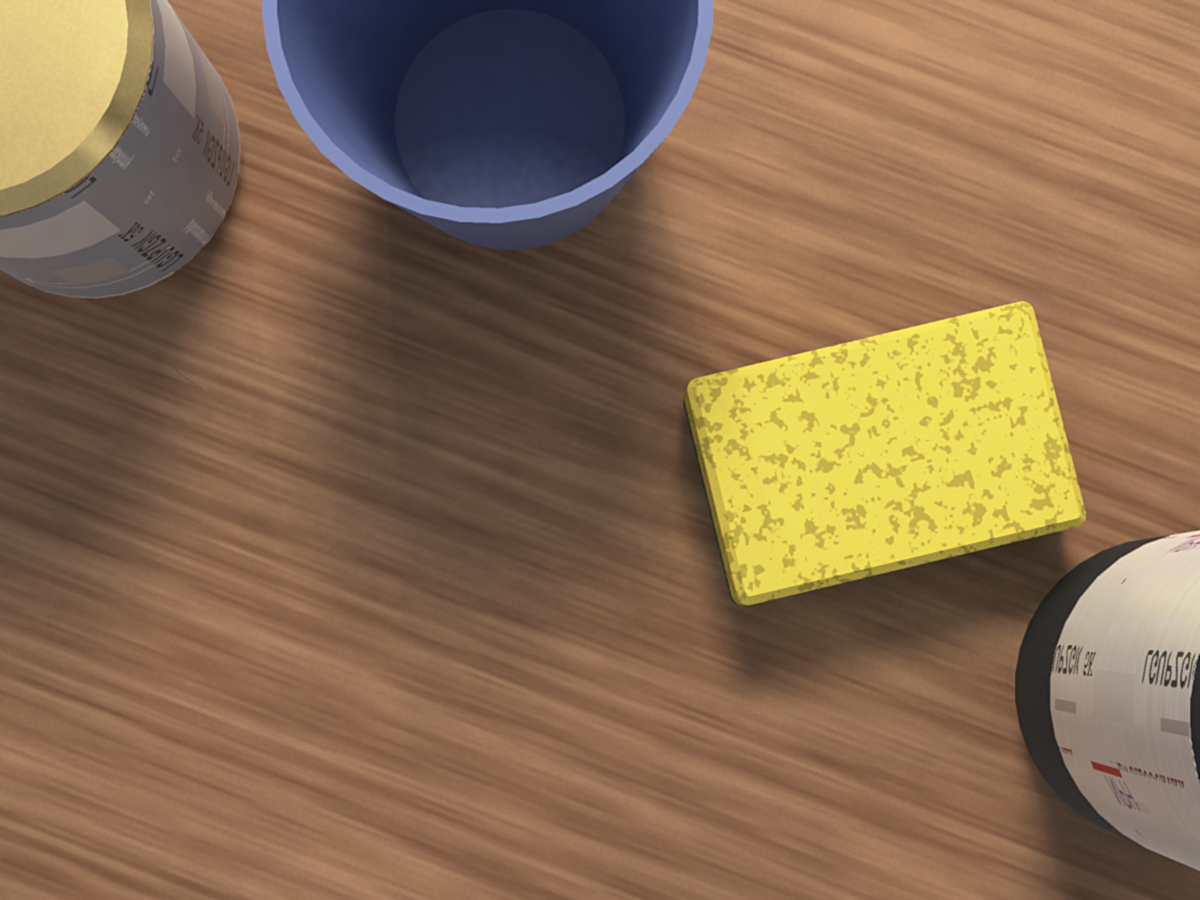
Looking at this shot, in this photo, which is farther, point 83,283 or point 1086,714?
point 83,283

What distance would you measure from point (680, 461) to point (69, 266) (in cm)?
15.5

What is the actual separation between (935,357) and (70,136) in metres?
0.205

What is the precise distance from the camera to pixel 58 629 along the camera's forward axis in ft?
1.660

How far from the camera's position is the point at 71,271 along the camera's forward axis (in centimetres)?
47.1

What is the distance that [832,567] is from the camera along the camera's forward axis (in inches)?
18.85

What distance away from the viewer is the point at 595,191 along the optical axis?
408 millimetres

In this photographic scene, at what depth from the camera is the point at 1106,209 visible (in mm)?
515

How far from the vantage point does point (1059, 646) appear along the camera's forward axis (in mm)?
463

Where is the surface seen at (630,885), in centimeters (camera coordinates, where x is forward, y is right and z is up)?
(50.1, 0.8, -10.7)

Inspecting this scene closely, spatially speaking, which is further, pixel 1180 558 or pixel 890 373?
pixel 890 373

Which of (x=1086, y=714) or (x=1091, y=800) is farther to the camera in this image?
(x=1091, y=800)

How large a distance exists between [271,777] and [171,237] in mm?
135

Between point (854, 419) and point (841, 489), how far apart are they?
17 mm

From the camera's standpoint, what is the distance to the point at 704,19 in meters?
0.411

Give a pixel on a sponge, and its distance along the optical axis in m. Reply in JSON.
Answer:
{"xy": [882, 453], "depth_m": 0.481}

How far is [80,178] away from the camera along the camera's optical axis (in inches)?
16.05

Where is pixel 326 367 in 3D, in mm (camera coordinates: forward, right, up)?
(511, -69, 21)
